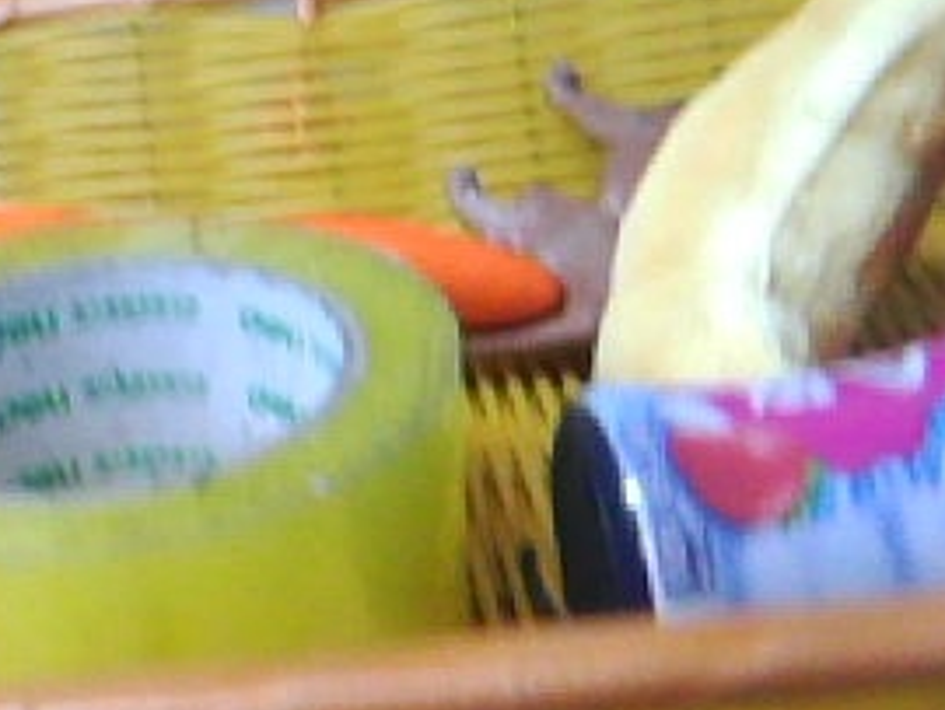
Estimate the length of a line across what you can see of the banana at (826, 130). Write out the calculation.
Real size ≈ 4.7 cm
Edge pixels: (736, 64), (928, 205)
Apparent size = sqrt((928 - 736)^2 + (205 - 64)^2) = 238 px
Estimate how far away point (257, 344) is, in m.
0.295
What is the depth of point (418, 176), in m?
0.412
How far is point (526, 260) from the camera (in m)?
0.348
